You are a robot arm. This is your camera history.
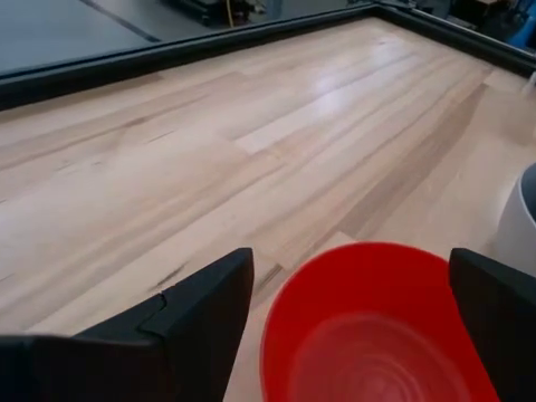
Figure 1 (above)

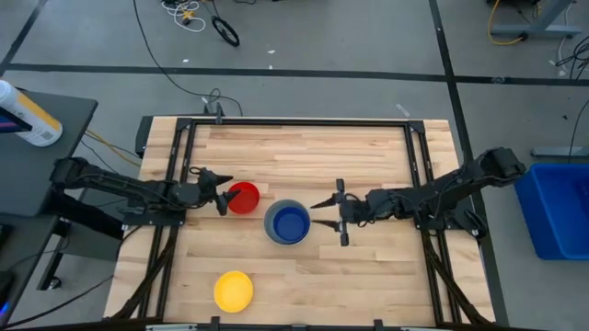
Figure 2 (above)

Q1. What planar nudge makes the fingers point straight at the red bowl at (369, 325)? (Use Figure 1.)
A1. 0.016 metres to the right; 0.074 metres down

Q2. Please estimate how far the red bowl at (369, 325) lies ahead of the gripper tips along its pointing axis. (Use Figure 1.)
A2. 0.066 metres

